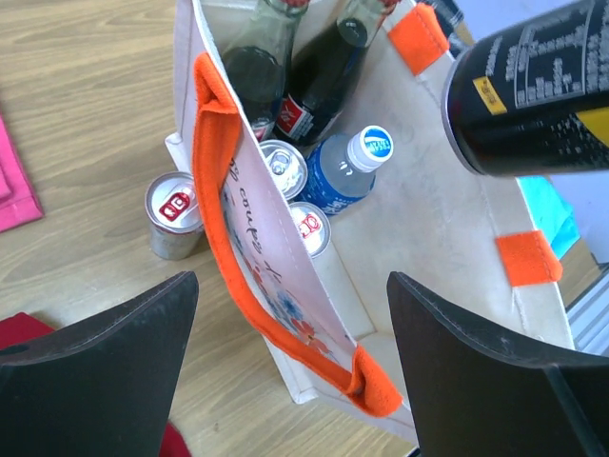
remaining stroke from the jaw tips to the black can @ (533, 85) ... 2.5 cm
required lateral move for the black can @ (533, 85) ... right
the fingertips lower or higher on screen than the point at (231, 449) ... higher
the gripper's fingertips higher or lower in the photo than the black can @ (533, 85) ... lower
